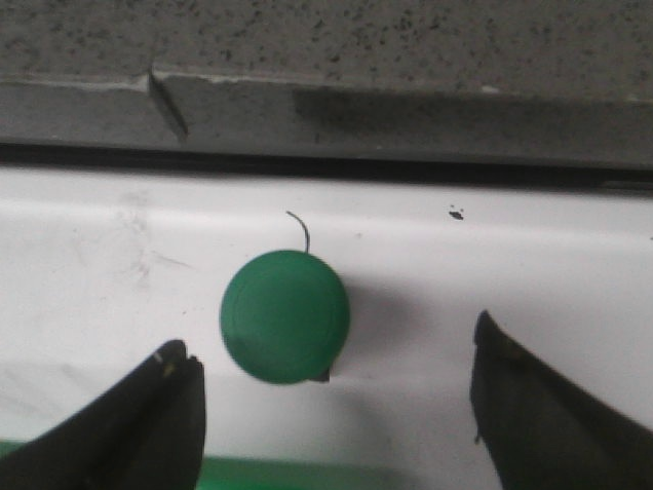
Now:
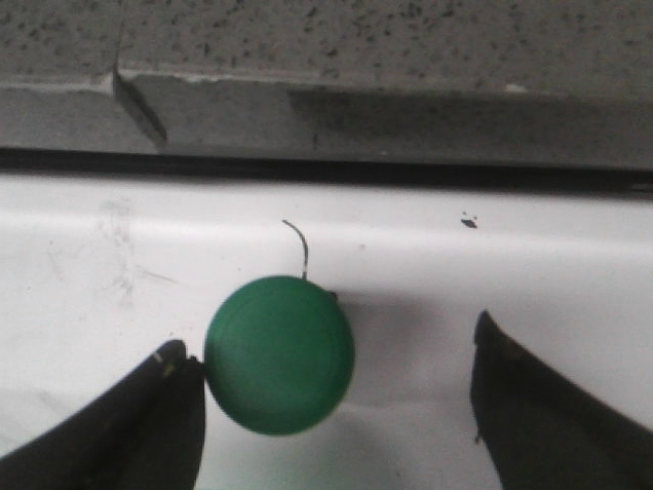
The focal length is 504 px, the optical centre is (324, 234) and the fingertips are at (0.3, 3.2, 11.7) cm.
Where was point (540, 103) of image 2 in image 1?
[510, 102]
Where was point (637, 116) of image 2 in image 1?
[593, 114]
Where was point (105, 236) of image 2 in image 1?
[124, 225]
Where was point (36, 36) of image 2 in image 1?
[83, 42]
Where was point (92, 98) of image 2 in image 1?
[130, 95]
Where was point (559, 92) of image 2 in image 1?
[526, 93]
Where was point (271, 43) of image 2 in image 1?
[283, 50]
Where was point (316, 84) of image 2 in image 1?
[321, 85]
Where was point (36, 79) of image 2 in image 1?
[83, 79]
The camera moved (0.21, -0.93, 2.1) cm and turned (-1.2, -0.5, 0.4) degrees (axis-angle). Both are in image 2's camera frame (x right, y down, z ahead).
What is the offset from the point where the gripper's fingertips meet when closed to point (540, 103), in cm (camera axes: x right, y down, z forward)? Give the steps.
Same point in image 1: (510, 102)
Lens distortion: small
Without the rotation = (510, 102) rotated by (1.2, 0.5, -0.4) degrees = (515, 89)
Disparity in x = 515 − 540 = -25 px
Pixels from centre = 515 − 324 = 191 px
Depth = (focal length × move right − pixels from centre × move ahead) / disparity = (504 × 0.21 − 191 × 2.1) / (-25) = (105.84 − 401.1) / (-25) = -295.26 / (-25) = 11.8 cm
Right of the camera = (x − centre x) × depth / focal length = (540 − 324) × 11.8 / 504 = 5.1 cm
Down from the camera = (y − centre y) × depth / focal length = (103 − 234) × 11.8 / 504 = -3.1 cm
From the fingertips = (right, down, depth) − fingertips = (5.1, -3.1, 11.8) − (0.3, 3.2, 11.7) = (4.8, -6.3, 0.1) cm
If I closed now, would that point be between the fingertips? no
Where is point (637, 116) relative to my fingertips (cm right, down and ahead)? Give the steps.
Same point in image 1: (593, 114)
Lens distortion: small
Without the rotation = (593, 114) rotated by (1.2, 0.5, -0.4) degrees = (599, 100)
Disparity in x = 599 − 637 = -38 px
Pixels from centre = 599 − 324 = 275 px
Depth = (focal length × move right − pixels from centre × move ahead) / disparity = (504 × 0.21 − 275 × 2.1) / (-38) = (105.84 − 577.5) / (-38) = -471.66 / (-38) = 12.4 cm
Right of the camera = (x − centre x) × depth / focal length = (637 − 324) × 12.4 / 504 = 7.7 cm
Down from the camera = (y − centre y) × depth / focal length = (116 − 234) × 12.4 / 504 = -2.9 cm
From the fingertips = (right, down, depth) − fingertips = (7.7, -2.9, 12.4) − (0.3, 3.2, 11.7) = (7.4, -6.1, 0.7) cm
If I closed now, would that point be between the fingertips? no
